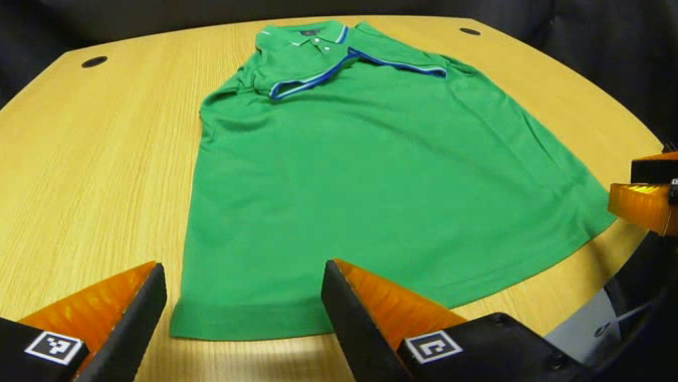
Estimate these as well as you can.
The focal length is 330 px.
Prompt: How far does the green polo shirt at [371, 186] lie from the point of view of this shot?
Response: 24.3 centimetres

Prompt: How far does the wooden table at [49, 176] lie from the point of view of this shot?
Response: 21.1 centimetres

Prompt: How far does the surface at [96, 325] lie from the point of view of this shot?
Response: 7.7 centimetres

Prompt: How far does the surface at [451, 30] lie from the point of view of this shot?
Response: 60.0 centimetres

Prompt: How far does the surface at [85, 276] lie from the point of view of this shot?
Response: 15.8 centimetres

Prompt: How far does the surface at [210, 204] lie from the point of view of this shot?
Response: 21.8 centimetres

